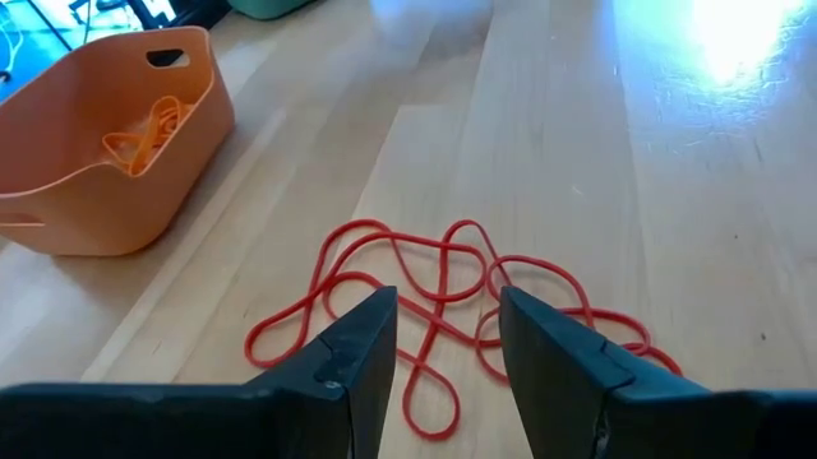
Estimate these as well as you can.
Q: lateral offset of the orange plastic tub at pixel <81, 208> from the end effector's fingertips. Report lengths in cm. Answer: 16.1 to the left
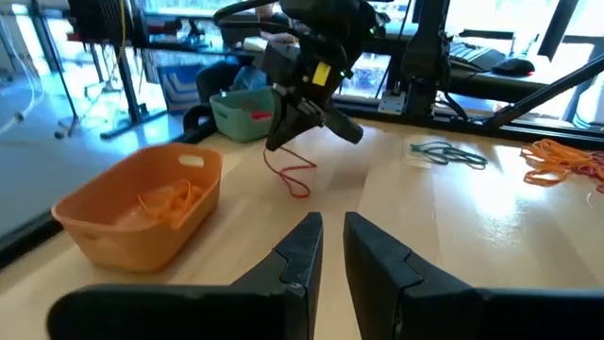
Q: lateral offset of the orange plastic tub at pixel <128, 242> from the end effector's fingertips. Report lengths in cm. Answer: 15.1 to the left
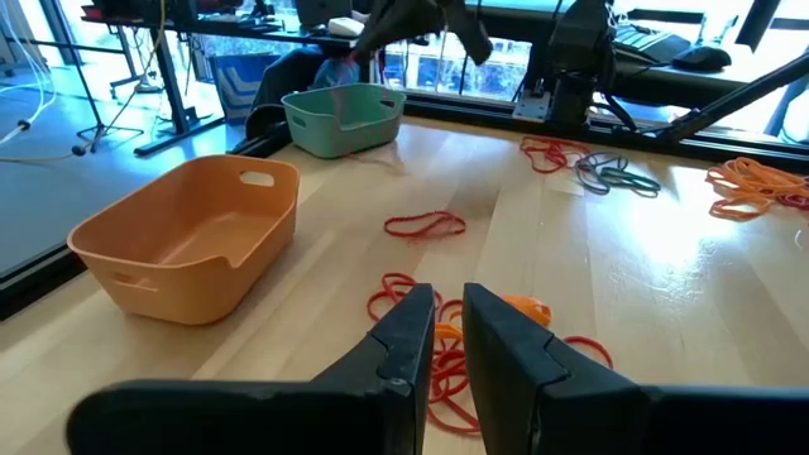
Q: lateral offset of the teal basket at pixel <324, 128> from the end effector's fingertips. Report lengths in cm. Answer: 11.1 to the left
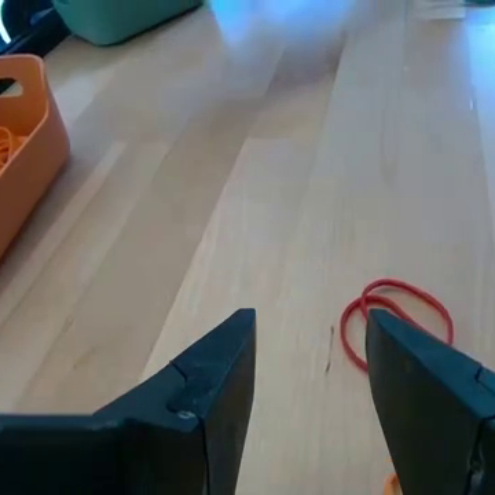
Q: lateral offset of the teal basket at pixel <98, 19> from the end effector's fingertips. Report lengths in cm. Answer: 16.5 to the left
